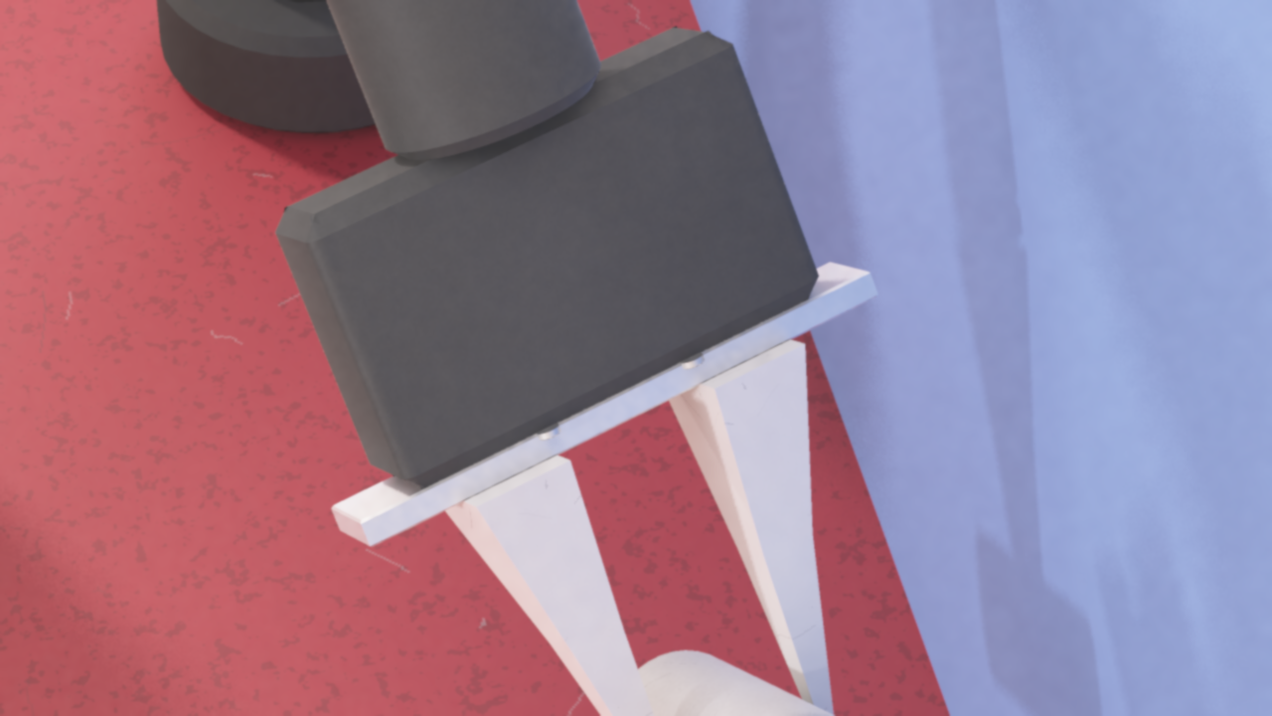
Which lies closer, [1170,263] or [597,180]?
[1170,263]

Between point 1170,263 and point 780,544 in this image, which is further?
point 780,544

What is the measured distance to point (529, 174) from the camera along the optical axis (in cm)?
82.7

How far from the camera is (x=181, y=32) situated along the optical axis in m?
1.170

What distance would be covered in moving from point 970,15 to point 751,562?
0.130 meters

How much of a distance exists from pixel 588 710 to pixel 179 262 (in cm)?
19.9

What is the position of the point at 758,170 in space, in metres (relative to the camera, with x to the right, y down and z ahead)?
(0.025, -0.038, 0.846)

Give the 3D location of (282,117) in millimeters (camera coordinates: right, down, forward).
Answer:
(-99, -68, 1170)

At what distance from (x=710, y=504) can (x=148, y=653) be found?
0.491 feet

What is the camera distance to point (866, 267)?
3.413 feet

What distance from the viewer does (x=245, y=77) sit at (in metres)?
1.163

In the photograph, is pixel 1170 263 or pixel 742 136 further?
pixel 742 136

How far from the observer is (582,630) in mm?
849

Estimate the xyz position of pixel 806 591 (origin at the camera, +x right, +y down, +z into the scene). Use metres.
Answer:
(0.036, 0.049, 0.870)

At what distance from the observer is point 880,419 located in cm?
104.9

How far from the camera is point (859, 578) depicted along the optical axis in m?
1.053

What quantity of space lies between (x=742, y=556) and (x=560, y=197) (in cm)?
9.5

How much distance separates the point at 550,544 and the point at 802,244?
0.265 ft

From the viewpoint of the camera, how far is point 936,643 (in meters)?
1.023

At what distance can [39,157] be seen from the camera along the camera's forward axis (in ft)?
3.837

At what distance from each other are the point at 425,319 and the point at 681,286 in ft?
0.180
